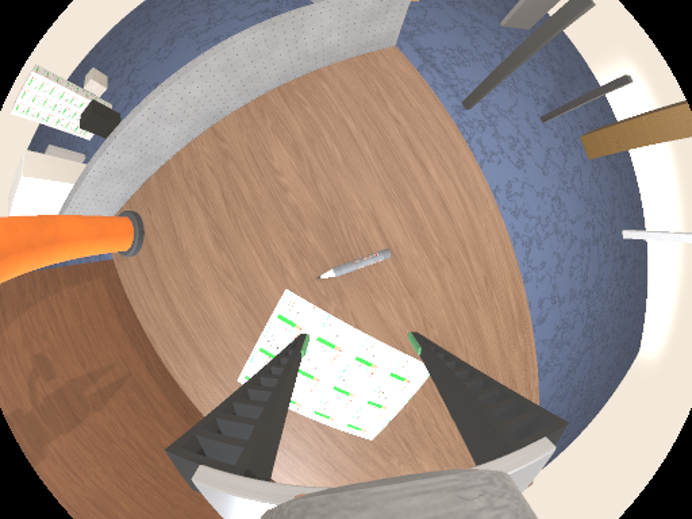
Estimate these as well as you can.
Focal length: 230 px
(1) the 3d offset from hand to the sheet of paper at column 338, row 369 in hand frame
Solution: You'd move 18 mm left, 160 mm down and 213 mm forward.
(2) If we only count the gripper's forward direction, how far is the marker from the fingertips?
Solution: Roughly 201 mm.
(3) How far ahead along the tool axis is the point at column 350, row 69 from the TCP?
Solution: That'd be 217 mm.
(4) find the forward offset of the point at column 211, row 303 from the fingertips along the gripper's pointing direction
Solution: Close to 207 mm.
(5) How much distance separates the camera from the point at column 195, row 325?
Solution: It's 347 mm away.
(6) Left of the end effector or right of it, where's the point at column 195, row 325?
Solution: Left for the point at column 195, row 325.
